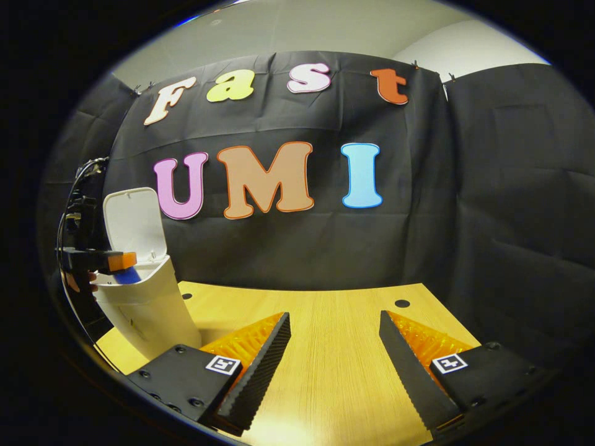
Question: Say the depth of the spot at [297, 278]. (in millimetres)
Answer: approximately 737mm

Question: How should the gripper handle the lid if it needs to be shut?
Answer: Push the raised lid gently forward and down from behind until it rests on the container.

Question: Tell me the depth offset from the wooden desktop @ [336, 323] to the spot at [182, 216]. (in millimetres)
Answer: approximately 271mm

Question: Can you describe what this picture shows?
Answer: A fisheye view shows two black and orange gripper fingers over a wooden table, with an open white bin at the left and colorful letters spelling "Fast UMI" on a black cloth backdrop.

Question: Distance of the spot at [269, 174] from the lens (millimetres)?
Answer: approximately 700mm

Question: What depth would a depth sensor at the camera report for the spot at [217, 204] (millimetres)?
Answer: approximately 728mm

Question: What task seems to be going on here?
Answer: Putting something in a trash bin

